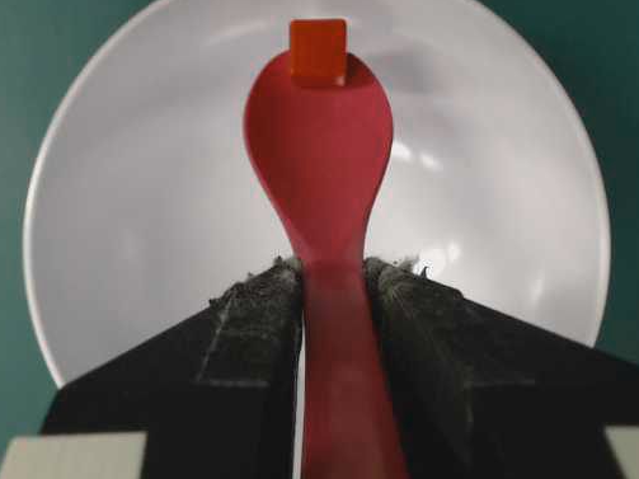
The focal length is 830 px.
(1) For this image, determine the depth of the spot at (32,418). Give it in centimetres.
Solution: 28.9 centimetres from the camera.
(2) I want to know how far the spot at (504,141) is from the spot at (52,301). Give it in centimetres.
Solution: Around 13.4 centimetres, point to point.
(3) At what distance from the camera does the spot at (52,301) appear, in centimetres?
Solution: Looks like 22.0 centimetres.
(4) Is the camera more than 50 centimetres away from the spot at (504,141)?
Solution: No.
